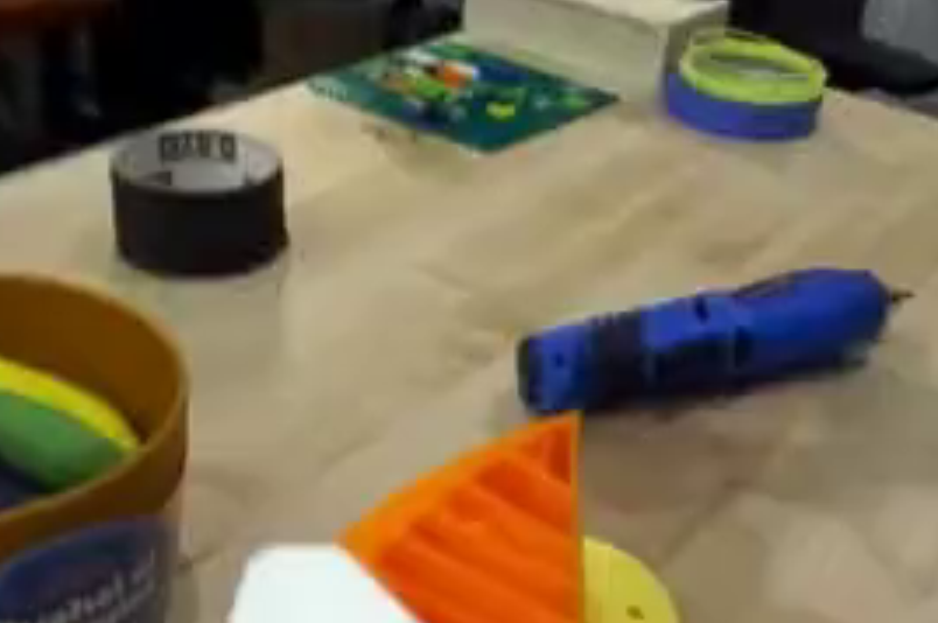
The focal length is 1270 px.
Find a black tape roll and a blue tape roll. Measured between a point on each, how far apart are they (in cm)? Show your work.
Black tape roll: pixel (201, 215), depth ≈ 62.4 cm
Blue tape roll: pixel (736, 120), depth ≈ 90.3 cm
Offset across the image ≈ 31.5 cm
Depth offset = 90.3 − 62.4 = 27.9 cm
Total distance = √(offset across the image² + depth offset²) = √(31.5² + 27.9²) = 42.1 cm
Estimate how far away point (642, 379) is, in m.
0.57
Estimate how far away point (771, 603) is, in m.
0.48
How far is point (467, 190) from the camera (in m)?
0.78
